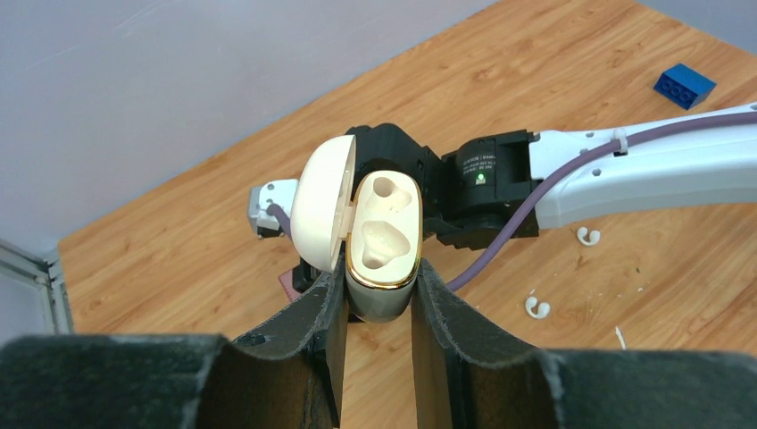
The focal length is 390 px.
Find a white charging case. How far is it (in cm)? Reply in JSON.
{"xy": [377, 221], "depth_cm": 12.1}
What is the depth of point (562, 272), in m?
0.483
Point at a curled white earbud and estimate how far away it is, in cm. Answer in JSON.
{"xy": [543, 312], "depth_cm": 45.3}
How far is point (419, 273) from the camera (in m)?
0.122
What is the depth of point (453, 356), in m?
0.063
